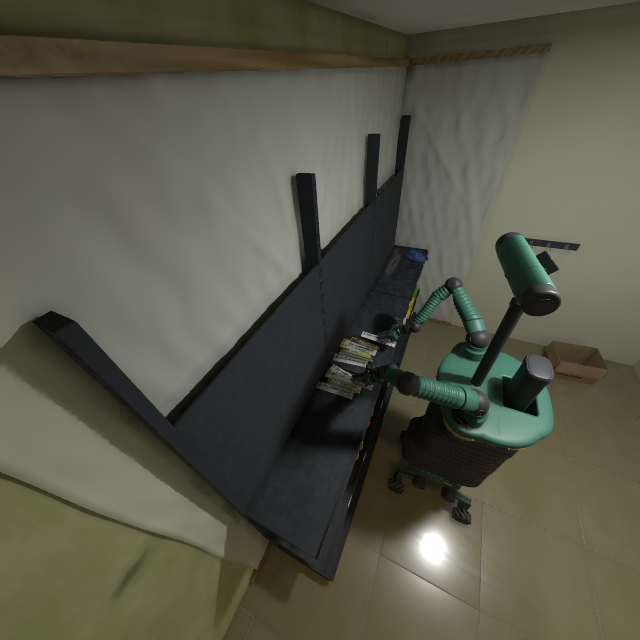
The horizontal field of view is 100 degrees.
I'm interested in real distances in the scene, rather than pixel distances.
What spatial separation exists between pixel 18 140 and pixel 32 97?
0.227 feet

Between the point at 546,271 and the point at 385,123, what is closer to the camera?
the point at 546,271

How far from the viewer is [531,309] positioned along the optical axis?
2.491 ft

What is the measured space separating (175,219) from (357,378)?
117.8 centimetres

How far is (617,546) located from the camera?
5.711 ft

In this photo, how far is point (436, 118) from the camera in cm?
216.0

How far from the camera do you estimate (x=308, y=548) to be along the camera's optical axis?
42.82 inches

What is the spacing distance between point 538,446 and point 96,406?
2972mm

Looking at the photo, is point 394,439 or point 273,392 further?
point 394,439

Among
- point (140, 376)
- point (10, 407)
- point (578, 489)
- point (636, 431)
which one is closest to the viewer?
point (10, 407)

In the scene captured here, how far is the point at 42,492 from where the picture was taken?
0.547 meters

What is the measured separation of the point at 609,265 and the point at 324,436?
284.2cm

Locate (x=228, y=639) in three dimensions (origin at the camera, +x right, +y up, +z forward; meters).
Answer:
(-0.538, -1.878, 1.561)

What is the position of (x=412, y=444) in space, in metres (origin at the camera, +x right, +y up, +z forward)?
(0.604, -0.813, 1.733)

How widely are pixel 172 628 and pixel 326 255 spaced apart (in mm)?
1713

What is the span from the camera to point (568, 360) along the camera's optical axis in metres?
2.823

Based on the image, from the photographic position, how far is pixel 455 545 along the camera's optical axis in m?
1.799

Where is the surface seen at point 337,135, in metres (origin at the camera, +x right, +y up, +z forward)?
(0.085, 0.901, 1.296)

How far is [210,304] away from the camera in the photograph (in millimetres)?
812

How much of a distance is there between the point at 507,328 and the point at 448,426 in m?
0.497

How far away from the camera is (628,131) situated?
179.2 cm

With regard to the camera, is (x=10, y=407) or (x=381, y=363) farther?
(x=381, y=363)

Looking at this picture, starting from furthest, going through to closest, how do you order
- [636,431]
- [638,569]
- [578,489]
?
1. [636,431]
2. [578,489]
3. [638,569]
